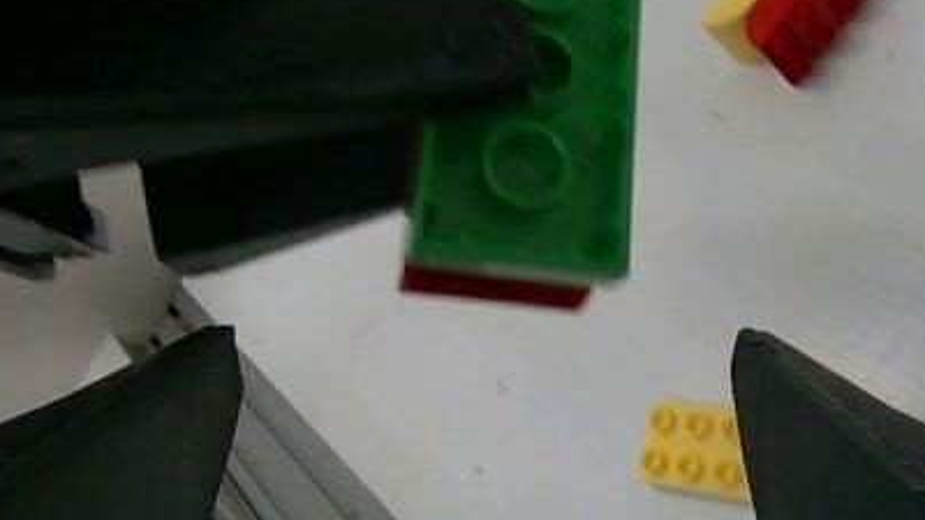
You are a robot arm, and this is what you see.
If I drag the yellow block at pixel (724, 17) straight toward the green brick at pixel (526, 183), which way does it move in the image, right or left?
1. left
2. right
1
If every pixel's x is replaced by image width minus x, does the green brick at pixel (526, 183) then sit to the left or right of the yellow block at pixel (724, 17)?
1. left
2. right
2
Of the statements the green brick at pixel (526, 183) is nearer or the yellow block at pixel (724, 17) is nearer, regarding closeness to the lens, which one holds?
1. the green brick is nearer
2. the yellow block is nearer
1
